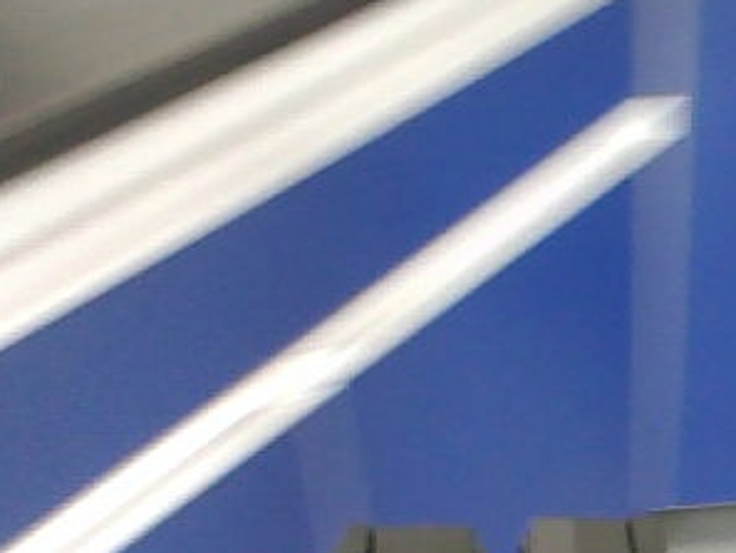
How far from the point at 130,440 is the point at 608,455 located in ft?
1.972

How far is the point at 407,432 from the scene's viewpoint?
0.763m

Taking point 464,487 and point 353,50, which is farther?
point 464,487

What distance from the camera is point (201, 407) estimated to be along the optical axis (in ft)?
1.970

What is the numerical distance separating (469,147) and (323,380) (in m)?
0.157

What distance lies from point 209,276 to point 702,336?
24.00 inches

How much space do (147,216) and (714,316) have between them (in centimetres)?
65.3

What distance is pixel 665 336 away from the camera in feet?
3.434

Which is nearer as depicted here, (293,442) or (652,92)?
(293,442)

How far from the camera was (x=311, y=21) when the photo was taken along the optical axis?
540 millimetres

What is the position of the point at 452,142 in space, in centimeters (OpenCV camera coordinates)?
(4.8, -7.5, 68.3)

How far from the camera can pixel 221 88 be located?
20.31 inches

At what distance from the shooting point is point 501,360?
826 mm

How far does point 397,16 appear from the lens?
0.588 m

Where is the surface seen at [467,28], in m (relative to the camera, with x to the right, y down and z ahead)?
(0.053, -0.130, 0.640)

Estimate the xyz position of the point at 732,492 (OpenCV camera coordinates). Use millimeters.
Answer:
(368, 218, 1197)

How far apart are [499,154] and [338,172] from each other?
0.147m

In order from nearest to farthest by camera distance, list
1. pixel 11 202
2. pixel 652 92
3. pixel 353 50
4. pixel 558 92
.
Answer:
1. pixel 11 202
2. pixel 353 50
3. pixel 558 92
4. pixel 652 92

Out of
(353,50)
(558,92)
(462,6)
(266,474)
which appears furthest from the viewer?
(558,92)

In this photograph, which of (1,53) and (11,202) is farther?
(1,53)

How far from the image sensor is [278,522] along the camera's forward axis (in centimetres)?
69.4

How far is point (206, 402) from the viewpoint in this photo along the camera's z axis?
1.975 ft

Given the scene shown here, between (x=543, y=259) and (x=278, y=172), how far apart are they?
0.295m
